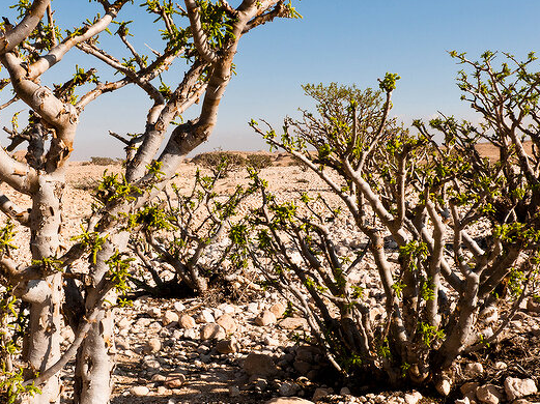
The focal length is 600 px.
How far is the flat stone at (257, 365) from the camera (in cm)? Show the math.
Edges: (241, 365), (276, 366)
Actual size ≈ 31.9 cm
Size in the image = √((276 − 241)² + (366 − 365)²) = 35 px
Depth = focal length × actual size ÷ size in the image = 600 × 31.9 ÷ 35 = 546.9 cm
